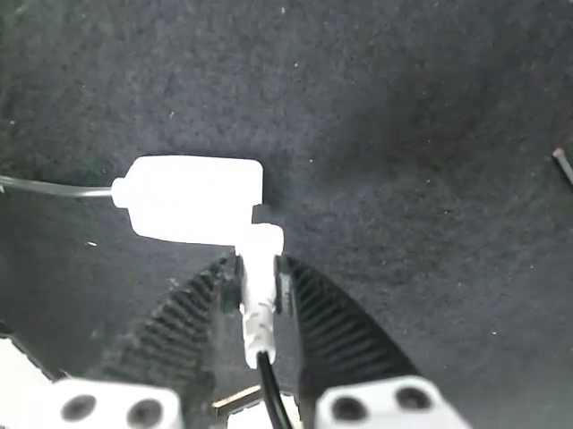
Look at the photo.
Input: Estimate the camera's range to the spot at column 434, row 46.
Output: 5.0 inches
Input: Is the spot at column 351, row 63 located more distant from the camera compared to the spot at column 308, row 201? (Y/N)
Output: N
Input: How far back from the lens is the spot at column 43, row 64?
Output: 5.3 inches
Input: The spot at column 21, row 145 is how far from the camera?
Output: 6.1 inches
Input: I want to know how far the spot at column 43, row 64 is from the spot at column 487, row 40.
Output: 5.6 inches
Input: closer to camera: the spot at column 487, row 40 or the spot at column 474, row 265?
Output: the spot at column 487, row 40
